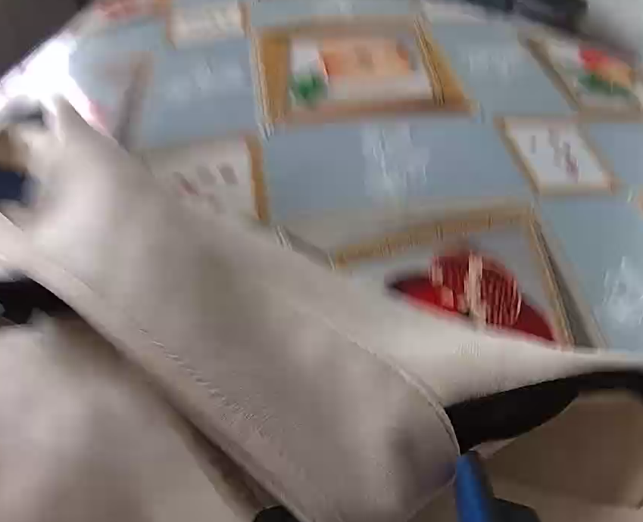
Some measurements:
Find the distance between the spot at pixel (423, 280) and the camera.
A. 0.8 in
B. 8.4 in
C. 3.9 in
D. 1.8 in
B.
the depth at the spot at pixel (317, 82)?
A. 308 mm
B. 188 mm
A.
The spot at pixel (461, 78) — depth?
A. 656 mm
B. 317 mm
B.
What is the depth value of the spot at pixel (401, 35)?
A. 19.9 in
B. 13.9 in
B.
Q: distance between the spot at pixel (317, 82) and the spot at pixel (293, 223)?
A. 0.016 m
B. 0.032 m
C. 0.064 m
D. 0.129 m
D.
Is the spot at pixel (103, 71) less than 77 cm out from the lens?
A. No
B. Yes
B.
